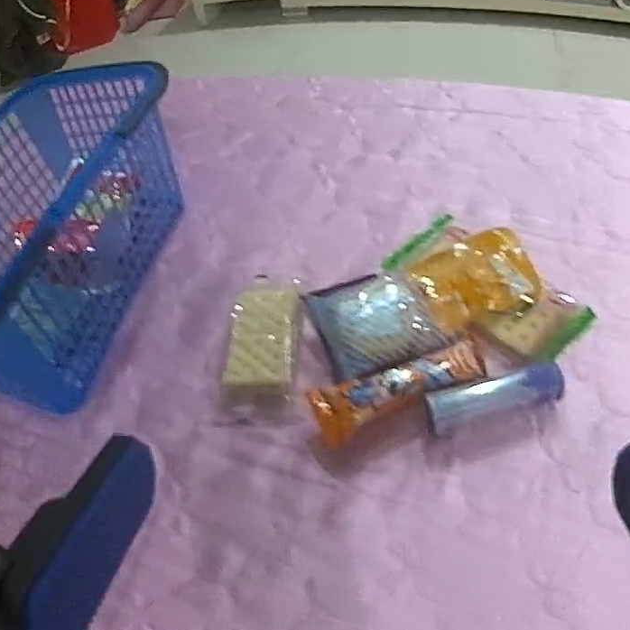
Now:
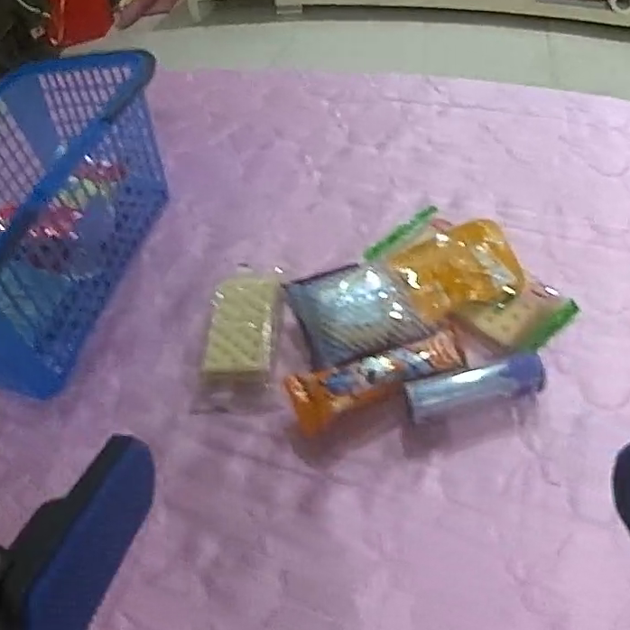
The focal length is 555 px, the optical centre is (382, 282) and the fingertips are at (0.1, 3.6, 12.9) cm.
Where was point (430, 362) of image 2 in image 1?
[450, 372]
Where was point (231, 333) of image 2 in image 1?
[251, 345]
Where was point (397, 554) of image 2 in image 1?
[420, 562]
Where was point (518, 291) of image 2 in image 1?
[535, 300]
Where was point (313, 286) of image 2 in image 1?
[332, 298]
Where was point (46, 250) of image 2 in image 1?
[64, 265]
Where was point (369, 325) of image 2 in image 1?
[390, 336]
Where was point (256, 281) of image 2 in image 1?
[275, 292]
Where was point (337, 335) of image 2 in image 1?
[357, 346]
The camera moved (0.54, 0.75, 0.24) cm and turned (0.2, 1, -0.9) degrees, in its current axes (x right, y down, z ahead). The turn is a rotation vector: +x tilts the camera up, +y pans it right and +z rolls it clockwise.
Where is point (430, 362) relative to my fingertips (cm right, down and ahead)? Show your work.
Same point in image 1: (450, 372)
Lens distortion: small
Without the rotation = (450, 372) rotated by (-0.2, -1, 0.9) degrees = (439, 375)
Shift in y = 375 - 362 = 13 px
Pixels from centre = 375 - 282 = 93 px
Depth = (focal length · move down - pixels from centre · move ahead) / shift = (555 · 0.75 - 93 · 0.24) / 13 = (416.25 - 22.32) / 13 = 393.93 / 13 = 30.3 cm
Right of the camera = (x - centre x) · depth / focal length = (430 - 382) · 30.3 / 555 = 2.6 cm
Down from the camera = (y - centre y) · depth / focal length = (362 - 282) · 30.3 / 555 = 4.4 cm
From the fingertips = (right, down, depth) - fingertips = (2.6, 4.4, 30.3) - (0.1, 3.6, 12.9) = (2.5, 0.8, 17.4) cm
Between the fingers? no
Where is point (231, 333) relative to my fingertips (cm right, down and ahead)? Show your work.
Same point in image 1: (251, 345)
Lens distortion: small
Without the rotation = (251, 345) rotated by (-0.2, -1, 0.9) degrees = (240, 345)
Shift in y = 345 - 333 = 12 px
Pixels from centre = 345 - 282 = 63 px
Depth = (focal length · move down - pixels from centre · move ahead) / shift = (555 · 0.75 - 63 · 0.24) / 12 = (416.25 - 15.12) / 12 = 401.13 / 12 = 33.4 cm
Right of the camera ≈ -9.4 cm
Down from the camera ≈ 3.2 cm
From the fingertips = (right, down, depth) - fingertips = (-9.4, 3.2, 33.4) - (0.1, 3.6, 12.9) = (-9.5, -0.4, 20.5) cm
Between the fingers? no
